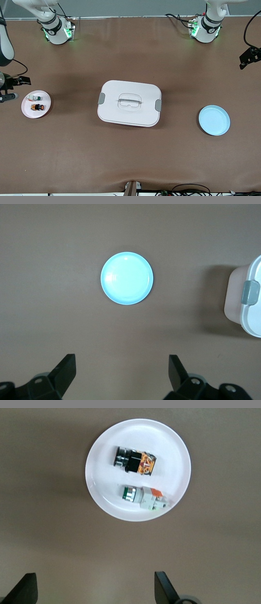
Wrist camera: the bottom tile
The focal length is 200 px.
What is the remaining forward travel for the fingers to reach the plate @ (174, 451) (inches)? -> 7.5
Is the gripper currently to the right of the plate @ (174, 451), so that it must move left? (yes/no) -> No
